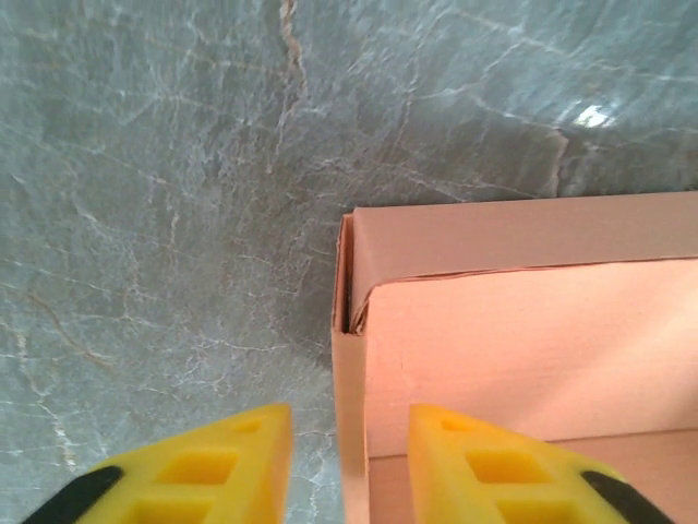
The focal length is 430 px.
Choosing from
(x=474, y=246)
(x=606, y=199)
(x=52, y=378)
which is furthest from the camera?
(x=52, y=378)

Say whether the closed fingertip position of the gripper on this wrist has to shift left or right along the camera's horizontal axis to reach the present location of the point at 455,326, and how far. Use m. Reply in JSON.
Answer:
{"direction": "right", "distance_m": 0.031}

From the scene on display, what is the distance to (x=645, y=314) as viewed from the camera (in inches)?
4.96

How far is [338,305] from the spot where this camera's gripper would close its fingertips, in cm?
3.2

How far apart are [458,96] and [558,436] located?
0.130 m

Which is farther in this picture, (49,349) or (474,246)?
(49,349)

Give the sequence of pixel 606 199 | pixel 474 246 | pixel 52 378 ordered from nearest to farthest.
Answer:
1. pixel 474 246
2. pixel 606 199
3. pixel 52 378

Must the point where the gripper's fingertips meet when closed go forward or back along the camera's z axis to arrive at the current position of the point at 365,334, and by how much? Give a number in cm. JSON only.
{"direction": "back", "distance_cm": 2.5}

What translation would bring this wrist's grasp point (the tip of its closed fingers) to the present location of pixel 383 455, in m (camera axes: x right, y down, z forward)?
(0.013, 0.035, 0.061)

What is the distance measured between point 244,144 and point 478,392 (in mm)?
105

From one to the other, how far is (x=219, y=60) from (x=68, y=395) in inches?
4.37

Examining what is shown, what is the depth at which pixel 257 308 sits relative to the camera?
11.8cm

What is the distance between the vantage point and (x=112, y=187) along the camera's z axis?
0.318 feet

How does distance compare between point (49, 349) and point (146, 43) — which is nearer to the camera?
point (146, 43)

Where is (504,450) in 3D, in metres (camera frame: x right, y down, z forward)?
(0.027, 0.031, 0.071)

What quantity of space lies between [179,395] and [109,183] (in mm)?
71

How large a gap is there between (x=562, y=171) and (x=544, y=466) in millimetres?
69

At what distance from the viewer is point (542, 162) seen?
0.333 feet

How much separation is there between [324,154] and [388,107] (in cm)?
1.7

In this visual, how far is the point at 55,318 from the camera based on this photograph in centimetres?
11.5

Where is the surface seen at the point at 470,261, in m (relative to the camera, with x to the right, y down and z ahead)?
(0.022, 0.000, 0.074)

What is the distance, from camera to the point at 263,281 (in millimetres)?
114

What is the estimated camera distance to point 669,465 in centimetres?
14.9

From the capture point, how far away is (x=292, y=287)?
0.116 metres

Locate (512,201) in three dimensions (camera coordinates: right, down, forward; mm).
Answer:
(41, -15, 105)

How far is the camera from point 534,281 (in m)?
0.115
